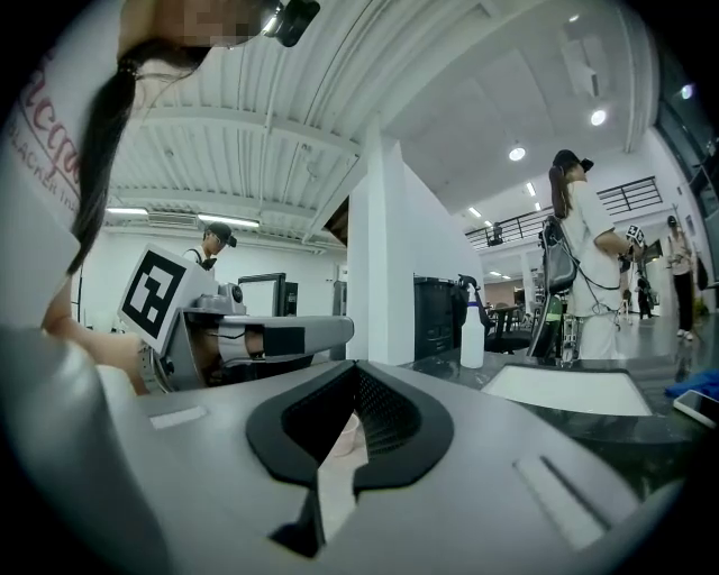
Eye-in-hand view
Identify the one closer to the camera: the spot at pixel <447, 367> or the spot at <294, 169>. the spot at pixel <447, 367>
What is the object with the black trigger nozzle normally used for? Spraying liquid
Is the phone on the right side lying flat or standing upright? The phone is lying flat.
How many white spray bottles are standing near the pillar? One
